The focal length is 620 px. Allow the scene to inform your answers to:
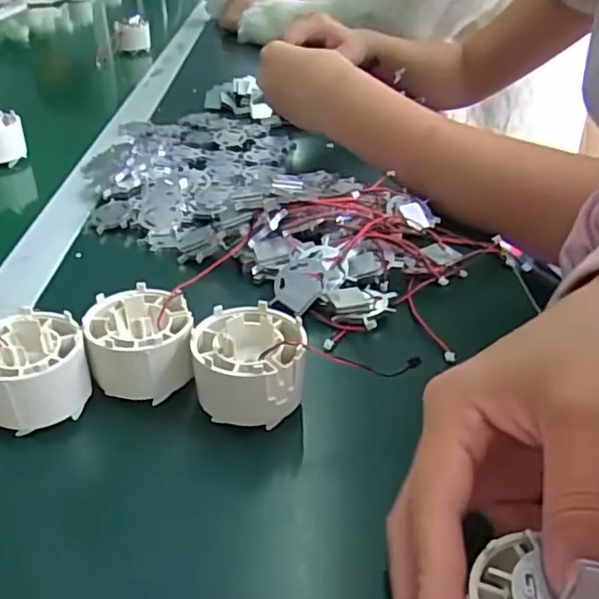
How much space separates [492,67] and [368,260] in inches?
18.18

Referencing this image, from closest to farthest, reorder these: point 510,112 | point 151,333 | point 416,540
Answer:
point 416,540 < point 151,333 < point 510,112

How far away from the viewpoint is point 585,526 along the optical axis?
17.0cm

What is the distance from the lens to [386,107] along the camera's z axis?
465 mm

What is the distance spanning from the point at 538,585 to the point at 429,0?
81.9 cm

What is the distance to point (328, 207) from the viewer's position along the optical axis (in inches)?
16.22

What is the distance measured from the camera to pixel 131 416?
0.289 metres

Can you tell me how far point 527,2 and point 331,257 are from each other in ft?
1.659

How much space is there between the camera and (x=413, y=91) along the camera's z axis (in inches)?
29.09

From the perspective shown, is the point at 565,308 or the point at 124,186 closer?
the point at 565,308

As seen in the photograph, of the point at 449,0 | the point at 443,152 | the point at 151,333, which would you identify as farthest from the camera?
the point at 449,0

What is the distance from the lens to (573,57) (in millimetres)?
861

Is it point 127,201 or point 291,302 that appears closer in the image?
point 291,302

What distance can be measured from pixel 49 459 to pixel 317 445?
134 mm

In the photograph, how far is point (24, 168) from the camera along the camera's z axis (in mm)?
601

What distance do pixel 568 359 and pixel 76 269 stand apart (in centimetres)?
32.1

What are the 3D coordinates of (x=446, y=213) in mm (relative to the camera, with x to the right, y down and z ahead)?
(103, -59, 460)

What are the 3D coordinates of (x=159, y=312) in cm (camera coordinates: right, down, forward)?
(-7.0, 0.7, 30.4)

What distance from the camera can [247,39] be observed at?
1065 millimetres

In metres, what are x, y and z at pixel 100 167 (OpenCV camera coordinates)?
(-0.178, -0.117, 0.553)

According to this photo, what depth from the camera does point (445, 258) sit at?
406 mm

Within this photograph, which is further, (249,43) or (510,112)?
(249,43)

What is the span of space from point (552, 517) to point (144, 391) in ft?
0.590
